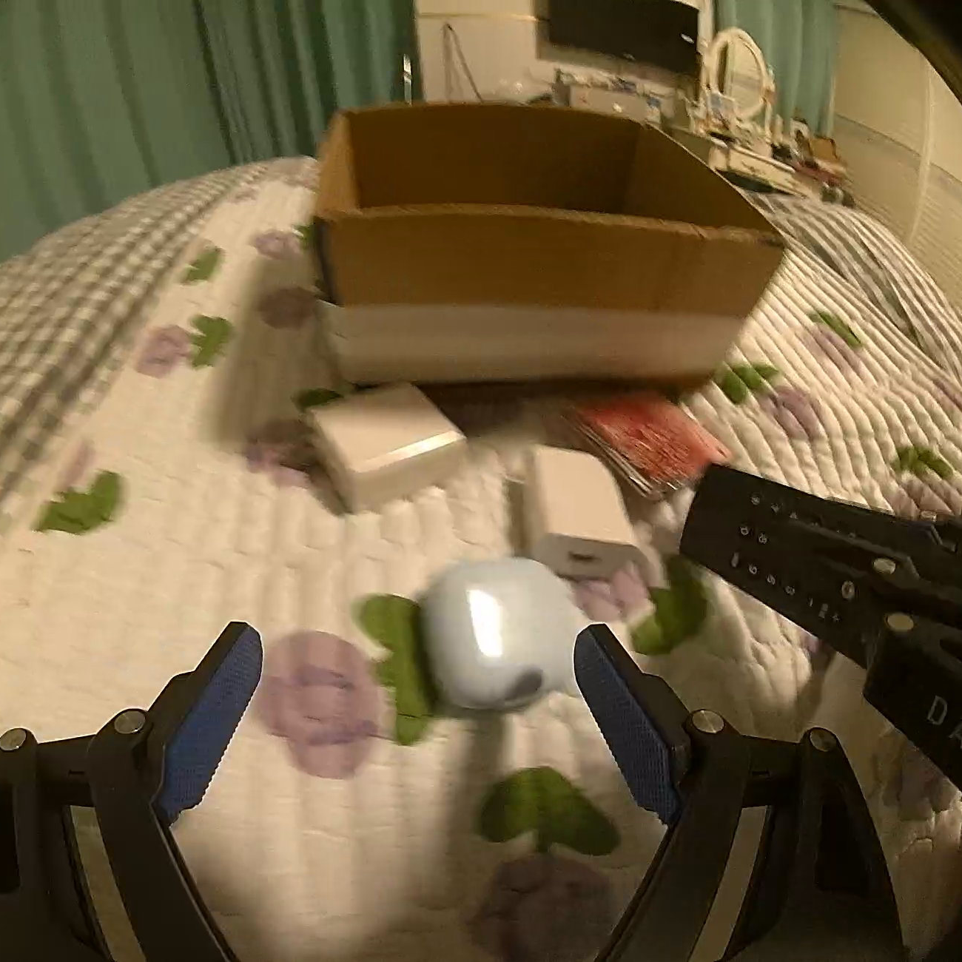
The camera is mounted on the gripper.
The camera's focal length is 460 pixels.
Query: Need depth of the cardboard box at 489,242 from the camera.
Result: 139 millimeters.
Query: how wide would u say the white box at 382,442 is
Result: 54 millimeters.
